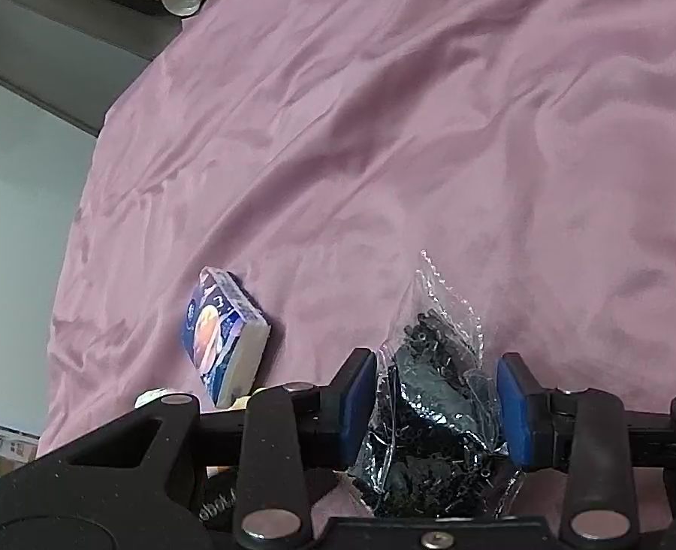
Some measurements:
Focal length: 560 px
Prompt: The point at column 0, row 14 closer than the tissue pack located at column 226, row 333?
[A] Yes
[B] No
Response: B

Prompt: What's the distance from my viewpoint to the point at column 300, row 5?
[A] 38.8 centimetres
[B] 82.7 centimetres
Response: A

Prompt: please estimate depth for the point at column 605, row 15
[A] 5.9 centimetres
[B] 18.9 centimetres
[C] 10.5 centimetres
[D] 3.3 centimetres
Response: B

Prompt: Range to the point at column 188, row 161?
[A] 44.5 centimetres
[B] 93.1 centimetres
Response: A

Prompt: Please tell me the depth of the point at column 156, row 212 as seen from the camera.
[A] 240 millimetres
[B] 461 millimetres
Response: B

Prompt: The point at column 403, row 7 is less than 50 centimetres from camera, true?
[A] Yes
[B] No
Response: A

